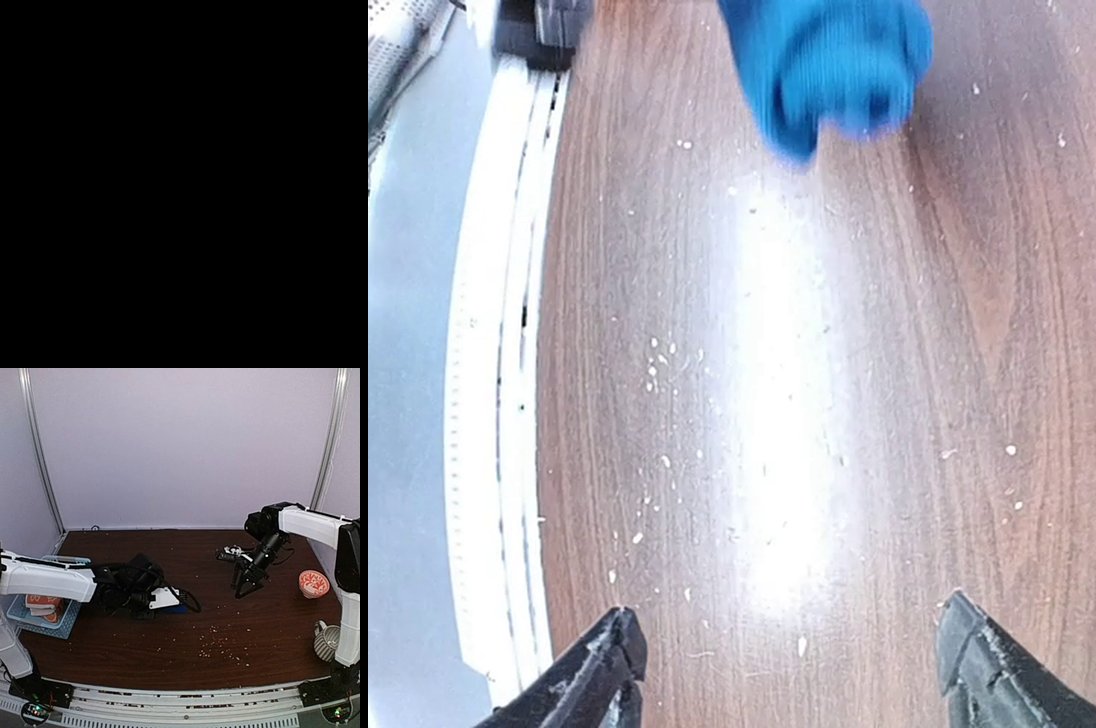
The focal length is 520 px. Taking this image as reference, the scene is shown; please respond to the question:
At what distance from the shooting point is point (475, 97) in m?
0.46

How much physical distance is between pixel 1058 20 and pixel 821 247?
0.17 metres

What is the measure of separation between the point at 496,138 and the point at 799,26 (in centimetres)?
37.8

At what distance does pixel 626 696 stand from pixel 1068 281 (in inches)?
7.70

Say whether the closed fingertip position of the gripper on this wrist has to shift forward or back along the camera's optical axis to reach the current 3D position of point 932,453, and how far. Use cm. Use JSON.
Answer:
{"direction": "forward", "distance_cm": 9.6}

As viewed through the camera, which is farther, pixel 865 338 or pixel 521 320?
pixel 521 320

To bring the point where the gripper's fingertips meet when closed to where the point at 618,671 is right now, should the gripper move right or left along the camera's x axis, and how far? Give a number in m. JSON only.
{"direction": "left", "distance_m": 0.033}

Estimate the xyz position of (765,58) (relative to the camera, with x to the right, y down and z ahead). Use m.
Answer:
(0.009, -0.093, 0.138)

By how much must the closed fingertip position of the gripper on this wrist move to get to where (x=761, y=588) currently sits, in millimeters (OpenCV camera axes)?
(1, 48, 128)

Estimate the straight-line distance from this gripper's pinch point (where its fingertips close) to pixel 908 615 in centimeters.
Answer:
11.9

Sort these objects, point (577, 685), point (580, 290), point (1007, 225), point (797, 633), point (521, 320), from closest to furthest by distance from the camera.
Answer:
1. point (577, 685)
2. point (1007, 225)
3. point (797, 633)
4. point (580, 290)
5. point (521, 320)

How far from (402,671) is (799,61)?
659mm

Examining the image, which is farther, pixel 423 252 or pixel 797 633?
pixel 423 252

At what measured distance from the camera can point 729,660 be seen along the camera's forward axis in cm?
22.4

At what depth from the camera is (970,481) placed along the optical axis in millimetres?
178

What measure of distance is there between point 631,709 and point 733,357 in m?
0.17

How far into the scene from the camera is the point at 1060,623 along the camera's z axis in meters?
0.15

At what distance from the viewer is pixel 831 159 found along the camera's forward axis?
0.23 meters

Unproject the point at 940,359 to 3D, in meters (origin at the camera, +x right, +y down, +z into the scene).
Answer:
(0.082, -0.001, 0.191)

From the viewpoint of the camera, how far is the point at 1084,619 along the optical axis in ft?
0.48

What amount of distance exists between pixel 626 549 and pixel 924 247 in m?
0.21

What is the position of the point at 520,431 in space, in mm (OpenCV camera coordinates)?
(-143, 45, 327)

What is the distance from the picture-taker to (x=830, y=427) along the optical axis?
213 millimetres

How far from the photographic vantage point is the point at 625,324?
0.931ft

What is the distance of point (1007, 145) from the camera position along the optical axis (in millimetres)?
183

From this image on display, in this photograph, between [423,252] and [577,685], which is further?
[423,252]

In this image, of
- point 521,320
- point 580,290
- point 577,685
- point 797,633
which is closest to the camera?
point 577,685
